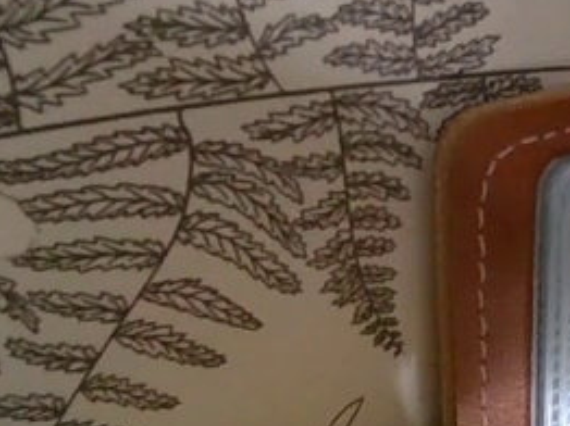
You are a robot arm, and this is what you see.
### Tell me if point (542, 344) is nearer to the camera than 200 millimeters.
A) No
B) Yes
B) Yes

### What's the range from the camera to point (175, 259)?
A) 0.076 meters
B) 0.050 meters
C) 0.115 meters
A) 0.076 meters

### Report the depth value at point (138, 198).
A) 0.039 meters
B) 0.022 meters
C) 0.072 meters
C) 0.072 meters

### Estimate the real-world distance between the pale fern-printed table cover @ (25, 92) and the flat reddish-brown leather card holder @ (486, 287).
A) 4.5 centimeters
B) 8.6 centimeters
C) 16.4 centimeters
A) 4.5 centimeters

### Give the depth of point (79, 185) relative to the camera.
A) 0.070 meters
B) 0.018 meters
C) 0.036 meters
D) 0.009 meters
A) 0.070 meters

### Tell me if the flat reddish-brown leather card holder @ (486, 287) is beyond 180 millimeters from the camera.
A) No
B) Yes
A) No

